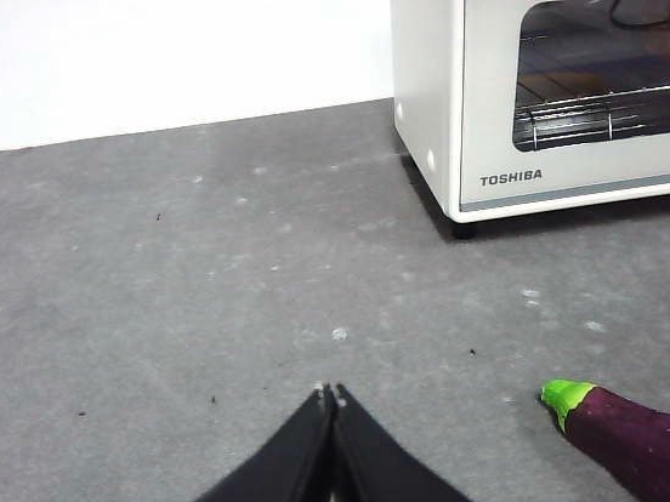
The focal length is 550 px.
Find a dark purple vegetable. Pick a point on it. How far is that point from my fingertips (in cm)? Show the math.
Where the fingertips would meet: pixel (335, 423), depth ≈ 12.3 cm
Dark purple vegetable: pixel (649, 450), depth ≈ 21.6 cm
Ahead = object depth − fingertip depth = 21.6 − 12.3 = 9.3 cm
Right of the fingertips ≈ 12.4 cm
Down from the fingertips ≈ 3.3 cm
Total distance = √(ahead² + right² + down²) = √(9.3² + 12.4² + 3.3²) = 15.8 cm
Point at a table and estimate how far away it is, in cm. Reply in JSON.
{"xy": [177, 302], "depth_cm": 38.7}
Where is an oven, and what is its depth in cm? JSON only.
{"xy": [504, 108], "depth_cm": 34.2}
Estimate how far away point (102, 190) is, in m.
0.575
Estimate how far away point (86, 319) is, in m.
0.381
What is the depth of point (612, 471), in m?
0.236
